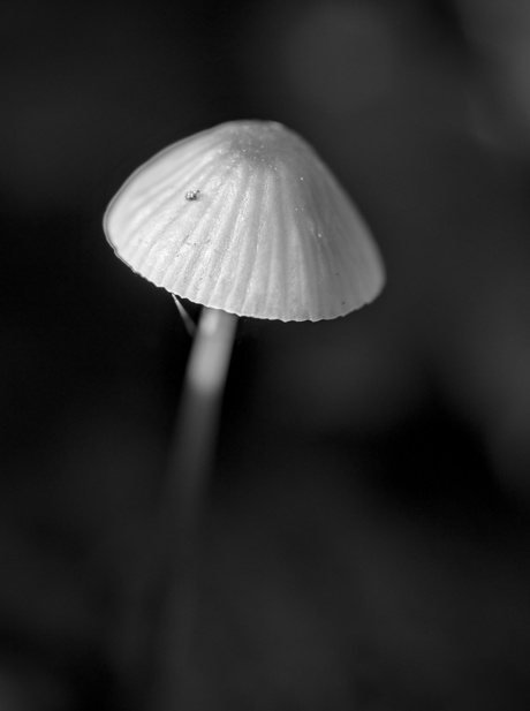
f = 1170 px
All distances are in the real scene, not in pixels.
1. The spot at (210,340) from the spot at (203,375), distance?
about 0.3 cm
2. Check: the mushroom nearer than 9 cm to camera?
yes
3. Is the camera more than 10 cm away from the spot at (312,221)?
no
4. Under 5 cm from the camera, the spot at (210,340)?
no
